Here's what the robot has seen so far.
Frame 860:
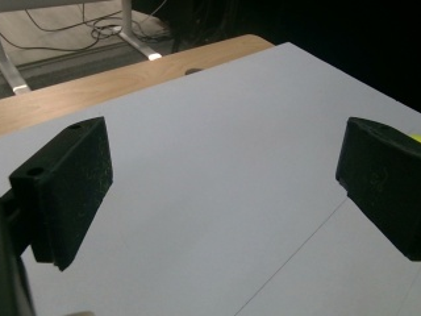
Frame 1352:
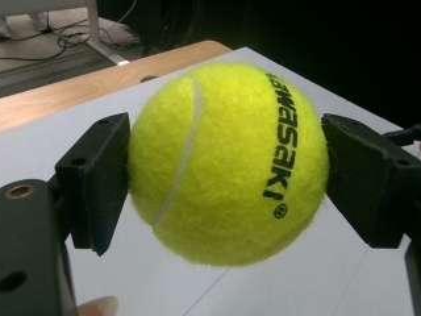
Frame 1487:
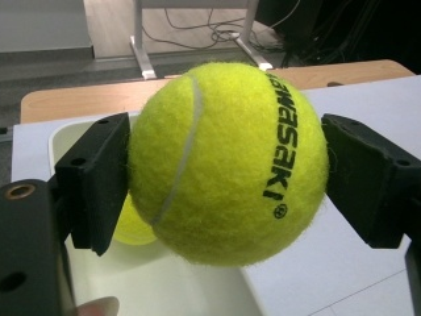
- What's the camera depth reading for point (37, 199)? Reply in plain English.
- Close to 2.7 in.
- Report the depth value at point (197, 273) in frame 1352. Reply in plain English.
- Maybe 10.1 in.
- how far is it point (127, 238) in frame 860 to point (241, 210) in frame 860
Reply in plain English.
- Around 4.6 in, point to point.
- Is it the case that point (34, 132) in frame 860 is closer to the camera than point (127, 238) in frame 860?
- Nope
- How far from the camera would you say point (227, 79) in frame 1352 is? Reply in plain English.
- About 2.8 in.
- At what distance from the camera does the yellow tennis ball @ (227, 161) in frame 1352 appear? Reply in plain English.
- Its depth is about 2.6 in.
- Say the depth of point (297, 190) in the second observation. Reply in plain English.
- Around 2.8 in.
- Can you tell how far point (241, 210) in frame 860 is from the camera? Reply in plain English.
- Somewhere near 11.7 in.
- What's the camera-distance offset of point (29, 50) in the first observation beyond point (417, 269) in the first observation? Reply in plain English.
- I'd say 55.7 in.
